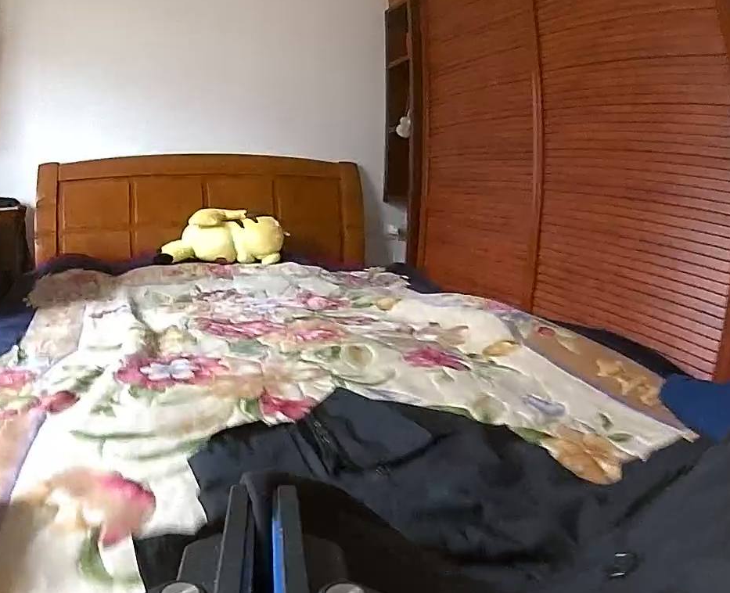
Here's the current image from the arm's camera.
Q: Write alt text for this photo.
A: A gripper reaches over dark clothing on a bed in a bedroom with white walls.
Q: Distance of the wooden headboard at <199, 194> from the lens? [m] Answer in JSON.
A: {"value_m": 1.84}
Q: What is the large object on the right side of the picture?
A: It is a reddish-brown wooden wardrobe with slatted doors.
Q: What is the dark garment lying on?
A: The dark garment is lying on the bed.
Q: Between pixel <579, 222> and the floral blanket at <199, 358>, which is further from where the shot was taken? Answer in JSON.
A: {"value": "pixel <579, 222>"}
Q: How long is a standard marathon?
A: About 42.2 kilometres
